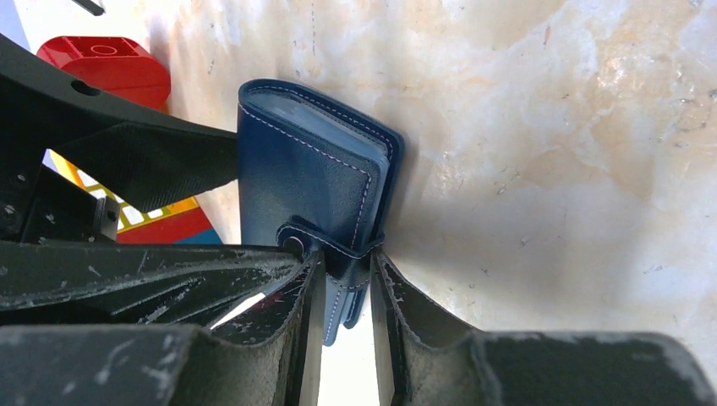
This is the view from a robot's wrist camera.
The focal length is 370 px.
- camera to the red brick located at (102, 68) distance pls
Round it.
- The red brick located at (102, 68) sits about 21 cm away.
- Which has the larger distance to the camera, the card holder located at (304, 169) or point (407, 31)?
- The card holder located at (304, 169), I'd say.
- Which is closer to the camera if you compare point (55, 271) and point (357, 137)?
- Point (55, 271), it seems.
